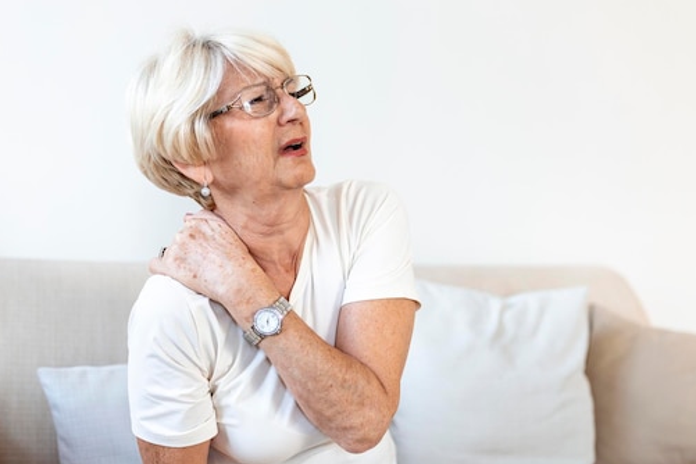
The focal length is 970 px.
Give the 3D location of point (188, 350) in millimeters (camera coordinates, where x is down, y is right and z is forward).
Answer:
(172, -231, 1408)

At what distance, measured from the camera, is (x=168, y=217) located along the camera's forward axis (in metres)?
2.11

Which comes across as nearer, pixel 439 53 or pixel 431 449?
pixel 431 449

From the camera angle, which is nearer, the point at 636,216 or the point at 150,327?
the point at 150,327

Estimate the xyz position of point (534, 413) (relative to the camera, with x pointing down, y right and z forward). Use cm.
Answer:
(37, 38, 198)

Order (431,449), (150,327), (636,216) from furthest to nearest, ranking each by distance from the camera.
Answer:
(636,216) → (431,449) → (150,327)

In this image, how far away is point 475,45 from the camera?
2466 millimetres

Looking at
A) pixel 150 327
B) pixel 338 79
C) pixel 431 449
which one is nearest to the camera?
pixel 150 327

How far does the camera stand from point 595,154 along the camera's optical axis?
104 inches

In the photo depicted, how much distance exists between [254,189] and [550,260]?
1.34 metres

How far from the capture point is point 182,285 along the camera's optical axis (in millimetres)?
1439

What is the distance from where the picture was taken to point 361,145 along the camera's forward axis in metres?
2.32

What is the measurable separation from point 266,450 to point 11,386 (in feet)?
1.88

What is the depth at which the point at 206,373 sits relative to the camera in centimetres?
144

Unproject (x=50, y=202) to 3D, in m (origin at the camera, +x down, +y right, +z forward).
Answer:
(-0.06, -0.61, 2.01)

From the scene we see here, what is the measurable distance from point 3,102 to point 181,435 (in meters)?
0.91

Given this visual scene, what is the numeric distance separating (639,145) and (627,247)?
288 millimetres

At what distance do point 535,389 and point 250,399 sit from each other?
768 millimetres

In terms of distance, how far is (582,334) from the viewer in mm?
2098

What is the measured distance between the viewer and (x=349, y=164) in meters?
2.30

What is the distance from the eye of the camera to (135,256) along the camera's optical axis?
209 cm

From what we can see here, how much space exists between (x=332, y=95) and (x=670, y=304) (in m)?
1.23

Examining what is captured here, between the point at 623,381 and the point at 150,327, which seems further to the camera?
the point at 623,381
